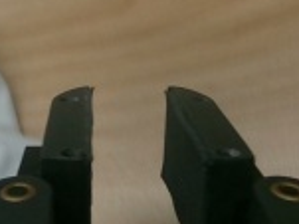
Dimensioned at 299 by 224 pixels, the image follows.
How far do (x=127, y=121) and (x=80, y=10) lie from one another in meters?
0.058

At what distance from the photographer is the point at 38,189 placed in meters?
0.071

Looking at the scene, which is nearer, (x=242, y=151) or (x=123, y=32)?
(x=242, y=151)

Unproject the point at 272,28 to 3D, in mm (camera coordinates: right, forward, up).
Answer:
(43, 159, 30)

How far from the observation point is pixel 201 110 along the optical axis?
92 millimetres

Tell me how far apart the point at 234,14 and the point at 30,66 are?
82 mm

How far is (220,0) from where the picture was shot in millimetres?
168

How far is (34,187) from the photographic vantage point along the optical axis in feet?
0.232

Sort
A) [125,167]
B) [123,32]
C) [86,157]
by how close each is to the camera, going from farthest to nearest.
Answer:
[123,32] → [125,167] → [86,157]

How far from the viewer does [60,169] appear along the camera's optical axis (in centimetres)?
7.5

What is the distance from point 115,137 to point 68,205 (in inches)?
2.88

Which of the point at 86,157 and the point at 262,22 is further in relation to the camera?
the point at 262,22

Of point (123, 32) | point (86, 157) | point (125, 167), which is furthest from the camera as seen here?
point (123, 32)

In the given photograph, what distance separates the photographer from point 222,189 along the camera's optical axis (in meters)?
0.076

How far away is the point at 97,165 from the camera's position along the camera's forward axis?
14.6 cm

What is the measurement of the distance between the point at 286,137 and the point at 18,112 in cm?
9.5

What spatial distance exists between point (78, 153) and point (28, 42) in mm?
112

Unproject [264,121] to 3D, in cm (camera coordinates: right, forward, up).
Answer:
(3.6, 14.3, -0.3)

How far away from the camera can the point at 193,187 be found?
8.2 centimetres

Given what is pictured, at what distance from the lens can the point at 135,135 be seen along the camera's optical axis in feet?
0.488

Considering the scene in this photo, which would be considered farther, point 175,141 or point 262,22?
point 262,22

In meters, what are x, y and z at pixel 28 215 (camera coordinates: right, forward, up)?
(-0.019, 0.064, -0.016)
